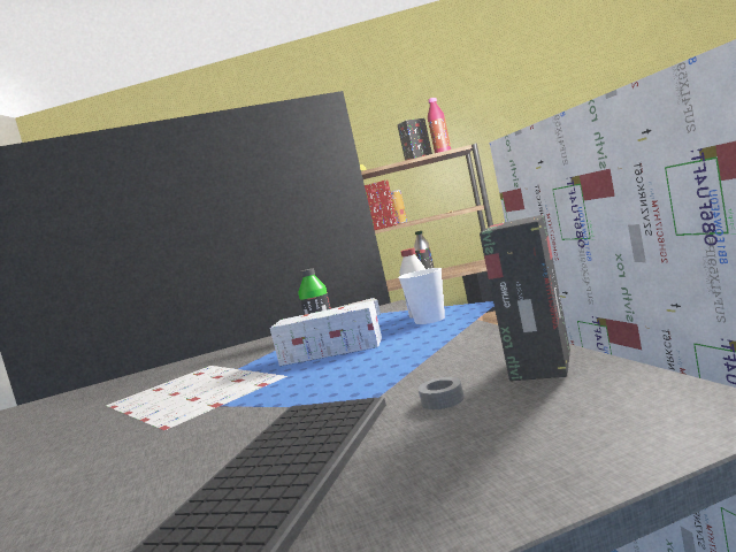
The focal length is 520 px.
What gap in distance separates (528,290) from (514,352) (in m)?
0.076

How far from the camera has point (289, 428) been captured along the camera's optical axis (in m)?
0.577

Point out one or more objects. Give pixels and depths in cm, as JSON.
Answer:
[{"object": "box", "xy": [527, 298], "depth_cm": 58.6}, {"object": "cup", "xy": [424, 294], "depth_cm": 99.5}]

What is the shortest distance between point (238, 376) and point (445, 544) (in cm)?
65.4

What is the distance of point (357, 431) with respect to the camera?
53.2 centimetres

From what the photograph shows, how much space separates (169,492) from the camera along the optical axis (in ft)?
1.716

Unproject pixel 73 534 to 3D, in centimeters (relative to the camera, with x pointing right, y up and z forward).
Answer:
(-27.5, -24.1, 48.2)

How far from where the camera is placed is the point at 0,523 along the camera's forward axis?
542mm

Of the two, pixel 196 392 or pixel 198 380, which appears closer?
pixel 196 392

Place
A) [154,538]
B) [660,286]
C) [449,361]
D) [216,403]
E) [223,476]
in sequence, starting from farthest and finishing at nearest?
[660,286] > [216,403] > [449,361] > [223,476] > [154,538]

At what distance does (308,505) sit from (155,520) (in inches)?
6.37

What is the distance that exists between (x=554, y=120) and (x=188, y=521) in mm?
1062

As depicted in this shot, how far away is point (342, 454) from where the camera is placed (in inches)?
19.25

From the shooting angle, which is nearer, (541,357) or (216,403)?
(541,357)

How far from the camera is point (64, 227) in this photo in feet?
4.180

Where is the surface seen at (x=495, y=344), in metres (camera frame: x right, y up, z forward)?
(0.190, -0.102, 0.774)

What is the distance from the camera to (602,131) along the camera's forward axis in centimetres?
101.8

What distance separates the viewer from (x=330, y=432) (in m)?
0.537
